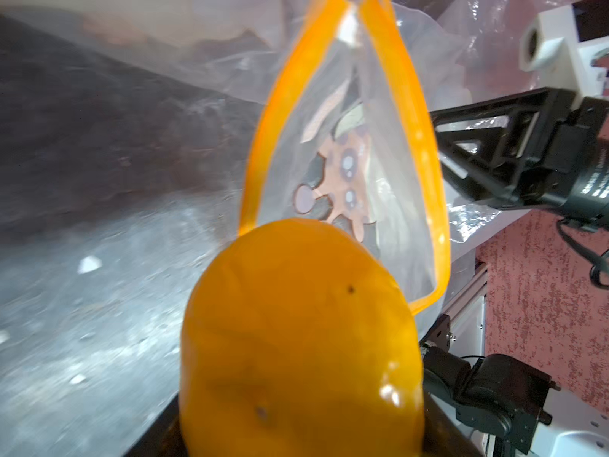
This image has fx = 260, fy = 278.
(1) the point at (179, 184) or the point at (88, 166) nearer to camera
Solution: point at (88, 166)
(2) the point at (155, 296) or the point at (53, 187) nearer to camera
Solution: point at (53, 187)
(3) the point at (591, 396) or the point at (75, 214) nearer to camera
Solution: point at (75, 214)
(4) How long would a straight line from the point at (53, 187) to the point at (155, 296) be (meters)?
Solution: 0.080
